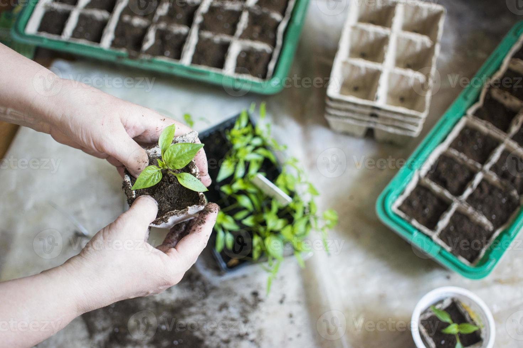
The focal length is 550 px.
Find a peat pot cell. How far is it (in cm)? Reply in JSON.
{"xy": [494, 203], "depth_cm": 56.9}
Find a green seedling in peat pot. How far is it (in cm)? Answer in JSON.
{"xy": [171, 163], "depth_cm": 40.4}
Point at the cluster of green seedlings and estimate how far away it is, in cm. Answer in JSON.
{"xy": [263, 206], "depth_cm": 56.9}
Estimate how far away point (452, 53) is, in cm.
67.8
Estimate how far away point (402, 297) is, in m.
0.583
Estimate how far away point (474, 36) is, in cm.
68.1
